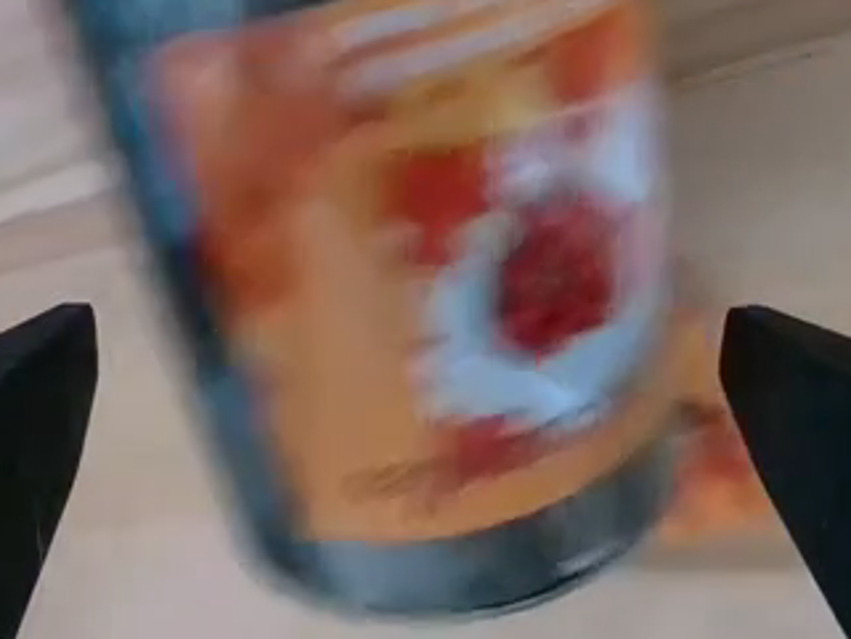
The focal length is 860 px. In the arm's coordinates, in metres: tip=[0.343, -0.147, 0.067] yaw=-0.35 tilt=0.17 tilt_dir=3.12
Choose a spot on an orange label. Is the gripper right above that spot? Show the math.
Orange label: pixel (377, 218)
Where the gripper would land: (408, 348)
Offset right in the picture ~ -0.004 m
Offset up in the picture ~ 0.022 m
Picture right, in the arm's axes = (cos(yaw), sin(yaw)) = (cos(-0.35), sin(-0.35)) = (0.939, -0.343)
Picture up, in the arm's axes = (-sin(yaw), cos(yaw)) = (0.343, 0.939)
Move = offset right * picture right + offset up * picture up = -0.004 * (0.939, -0.343) + 0.022 * (0.343, 0.939) = (0.004, 0.022) m
Goal = tip + move = (0.343, -0.147) + (0.004, 0.022) = (0.347, -0.125) m
Length of the move = sqrt(0.004**2 + 0.022**2) = 0.022 m
Lined up (within 0.02 m)? 0.022 >= 0.02, so no
